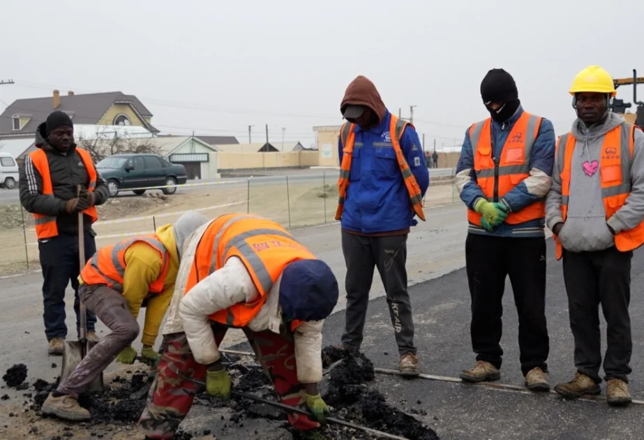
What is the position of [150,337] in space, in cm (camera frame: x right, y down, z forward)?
(-116, 80, 460)

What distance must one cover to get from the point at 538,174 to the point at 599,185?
15.2 inches

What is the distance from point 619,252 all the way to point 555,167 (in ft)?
2.29

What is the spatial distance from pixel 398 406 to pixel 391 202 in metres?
1.45

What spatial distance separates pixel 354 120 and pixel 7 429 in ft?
10.0

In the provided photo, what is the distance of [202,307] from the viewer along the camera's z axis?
11.0 ft

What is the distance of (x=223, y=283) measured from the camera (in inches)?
129

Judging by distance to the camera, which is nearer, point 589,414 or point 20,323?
point 589,414

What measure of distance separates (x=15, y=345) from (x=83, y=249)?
4.12 ft

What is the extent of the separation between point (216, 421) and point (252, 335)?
83 centimetres

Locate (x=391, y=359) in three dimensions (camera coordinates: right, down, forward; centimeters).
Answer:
(55, 111, 543)

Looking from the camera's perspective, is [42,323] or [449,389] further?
[42,323]

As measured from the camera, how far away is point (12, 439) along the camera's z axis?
3980mm

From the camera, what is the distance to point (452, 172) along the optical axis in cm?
3925

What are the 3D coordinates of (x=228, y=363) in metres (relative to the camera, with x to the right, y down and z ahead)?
(-0.71, 1.09, 5.15)

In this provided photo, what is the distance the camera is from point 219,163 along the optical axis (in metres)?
54.4

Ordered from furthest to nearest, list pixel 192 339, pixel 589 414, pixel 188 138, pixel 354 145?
1. pixel 188 138
2. pixel 354 145
3. pixel 589 414
4. pixel 192 339

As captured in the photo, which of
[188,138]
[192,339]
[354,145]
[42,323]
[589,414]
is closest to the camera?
[192,339]

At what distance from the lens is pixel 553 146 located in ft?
14.9

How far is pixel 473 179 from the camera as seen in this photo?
4.80 m

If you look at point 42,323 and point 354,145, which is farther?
point 42,323

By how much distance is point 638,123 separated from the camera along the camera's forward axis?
1325 cm

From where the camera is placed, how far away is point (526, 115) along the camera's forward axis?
4.58 metres
